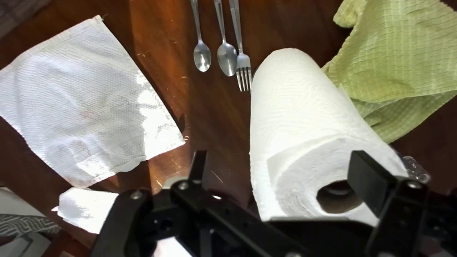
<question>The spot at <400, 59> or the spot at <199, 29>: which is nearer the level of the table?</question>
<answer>the spot at <199, 29></answer>
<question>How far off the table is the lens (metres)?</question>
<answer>0.457 meters</answer>
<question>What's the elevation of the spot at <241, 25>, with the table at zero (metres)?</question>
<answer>0.000 meters</answer>
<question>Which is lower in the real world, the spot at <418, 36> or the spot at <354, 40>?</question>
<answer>the spot at <354, 40></answer>
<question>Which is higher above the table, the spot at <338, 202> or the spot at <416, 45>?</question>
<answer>the spot at <338, 202></answer>
